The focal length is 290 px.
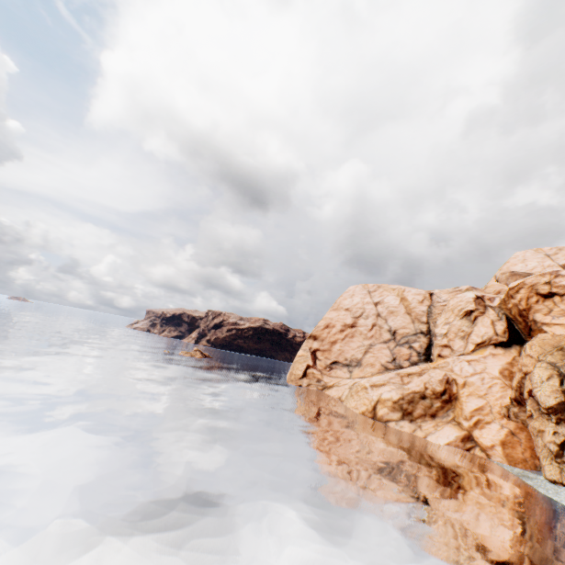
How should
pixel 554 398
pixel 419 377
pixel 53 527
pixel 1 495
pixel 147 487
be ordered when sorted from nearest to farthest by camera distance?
pixel 53 527
pixel 1 495
pixel 147 487
pixel 554 398
pixel 419 377

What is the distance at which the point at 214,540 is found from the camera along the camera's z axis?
38.9 feet

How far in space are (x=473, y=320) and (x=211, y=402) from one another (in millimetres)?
43832

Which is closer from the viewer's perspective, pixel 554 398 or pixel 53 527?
pixel 53 527

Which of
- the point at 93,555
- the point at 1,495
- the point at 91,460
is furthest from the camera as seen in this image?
the point at 91,460

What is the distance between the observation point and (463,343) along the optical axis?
48.8 m

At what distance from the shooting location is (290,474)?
62.8 ft

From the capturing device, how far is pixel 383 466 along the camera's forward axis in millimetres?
23710

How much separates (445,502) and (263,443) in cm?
1309

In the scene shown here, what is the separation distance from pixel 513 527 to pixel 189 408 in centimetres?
2609

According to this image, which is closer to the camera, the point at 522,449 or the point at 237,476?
the point at 237,476

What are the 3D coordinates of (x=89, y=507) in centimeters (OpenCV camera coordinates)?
(-816, 955, 1236)

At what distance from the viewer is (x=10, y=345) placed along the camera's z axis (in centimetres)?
4430

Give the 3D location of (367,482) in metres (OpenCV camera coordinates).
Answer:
(5.82, 13.69, 19.99)

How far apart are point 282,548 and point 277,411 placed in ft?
76.7

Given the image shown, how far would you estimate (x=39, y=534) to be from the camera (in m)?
10.5

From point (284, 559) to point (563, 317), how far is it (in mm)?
48034

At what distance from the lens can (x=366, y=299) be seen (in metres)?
76.6

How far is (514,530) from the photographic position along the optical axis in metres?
17.3

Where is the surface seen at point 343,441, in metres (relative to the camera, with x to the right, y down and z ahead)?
(5.85, 15.40, 28.31)

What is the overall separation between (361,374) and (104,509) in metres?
58.1

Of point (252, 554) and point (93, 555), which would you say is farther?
point (252, 554)

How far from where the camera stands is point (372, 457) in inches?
1000
